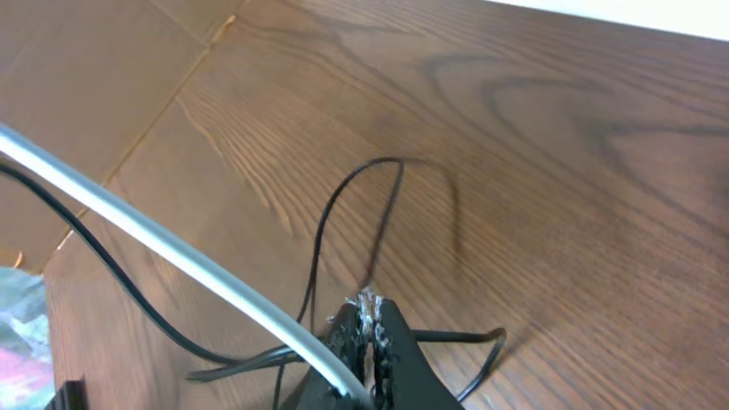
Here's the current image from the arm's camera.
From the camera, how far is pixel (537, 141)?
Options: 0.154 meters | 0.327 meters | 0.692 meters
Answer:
0.327 meters
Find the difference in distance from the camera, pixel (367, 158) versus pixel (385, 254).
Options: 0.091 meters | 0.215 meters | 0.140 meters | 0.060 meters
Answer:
0.060 meters
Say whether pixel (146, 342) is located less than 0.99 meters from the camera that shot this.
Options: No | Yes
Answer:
Yes
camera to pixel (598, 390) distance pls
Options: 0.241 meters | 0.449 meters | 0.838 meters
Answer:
0.241 meters
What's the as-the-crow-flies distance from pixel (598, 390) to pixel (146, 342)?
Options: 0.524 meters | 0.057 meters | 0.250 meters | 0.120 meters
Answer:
0.524 meters
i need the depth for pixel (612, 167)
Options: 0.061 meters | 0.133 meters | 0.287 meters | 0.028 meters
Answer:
0.287 meters
